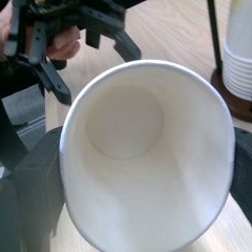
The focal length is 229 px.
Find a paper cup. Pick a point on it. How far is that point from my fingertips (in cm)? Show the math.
Where the fingertips would meet: pixel (144, 138), depth ≈ 11.2 cm
Paper cup: pixel (146, 157), depth ≈ 14.7 cm
Ahead = object depth − fingertip depth = 14.7 − 11.2 = 3.5 cm
Right of the fingertips ≈ 0.4 cm
Down from the fingertips ≈ 1.4 cm
Total distance = √(ahead² + right² + down²) = √(3.5² + 0.4² + 1.4²) = 3.8 cm
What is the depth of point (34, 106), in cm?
157.2
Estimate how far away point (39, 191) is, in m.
0.064
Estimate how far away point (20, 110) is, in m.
1.599
